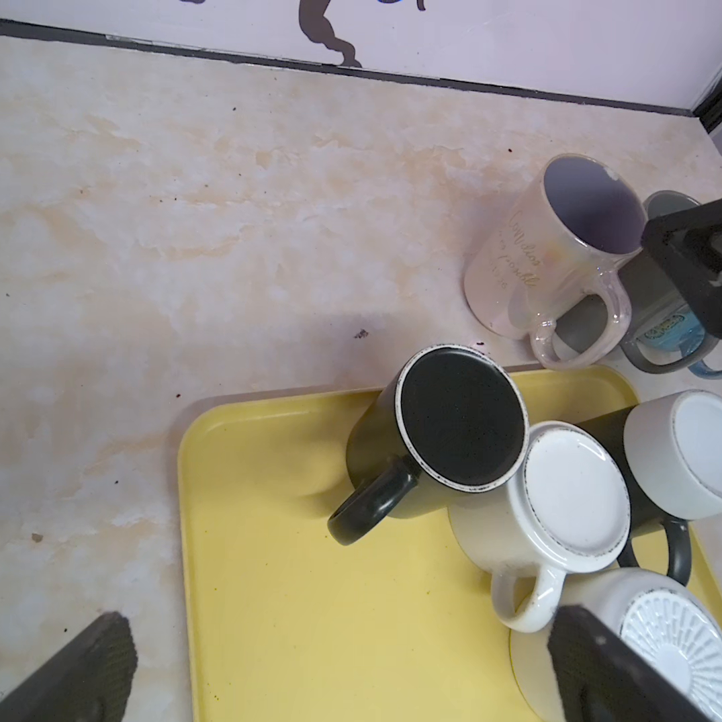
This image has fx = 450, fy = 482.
Q: After rotating the image 360 degrees, is the black mug near <437, 438> on the left or right of the cream mug near <549, 258>?
A: Left
Q: Which way should the cream mug near <549, 258> be pushed to move it toward the nearest side edge of the photo, left or right?
A: Right
Q: Looking from the bottom of the picture upward, is the black mug near <437, 438> seen earlier than the cream mug near <549, 258>?
A: Yes
